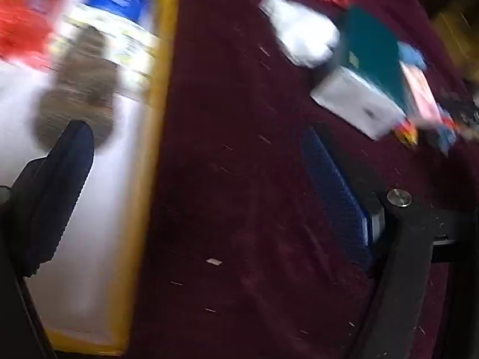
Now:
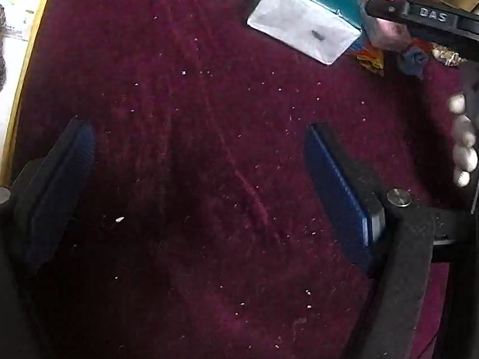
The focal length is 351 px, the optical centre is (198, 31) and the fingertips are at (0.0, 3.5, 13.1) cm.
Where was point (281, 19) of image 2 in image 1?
[342, 97]
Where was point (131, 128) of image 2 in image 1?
[223, 182]
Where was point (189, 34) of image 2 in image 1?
[268, 104]
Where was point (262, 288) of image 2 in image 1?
[320, 319]
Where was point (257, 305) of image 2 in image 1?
[317, 333]
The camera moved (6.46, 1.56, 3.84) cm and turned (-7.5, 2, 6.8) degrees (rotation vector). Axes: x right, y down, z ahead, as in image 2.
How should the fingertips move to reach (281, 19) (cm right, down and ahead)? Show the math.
In image 1: (342, 97)
Lens distortion: too large to triangulate
Depth by eye ~ 28.8 cm
Right of the camera ~ 7.0 cm
Down from the camera ~ -1.0 cm
From the fingertips = (right, down, depth) - fingertips = (7.0, -1.0, 28.8) - (0.0, 3.5, 13.1) = (7.0, -4.5, 15.7) cm
Is that point where the fingertips would close? no
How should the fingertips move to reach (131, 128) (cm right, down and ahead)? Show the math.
In image 1: (223, 182)
Lens distortion: too large to triangulate
Depth by eye ~ 21.3 cm
Right of the camera ~ -4.2 cm
Down from the camera ~ 6.1 cm
From the fingertips = (right, down, depth) - fingertips = (-4.2, 6.1, 21.3) - (0.0, 3.5, 13.1) = (-4.2, 2.6, 8.2) cm
Is that point where the fingertips would close? no
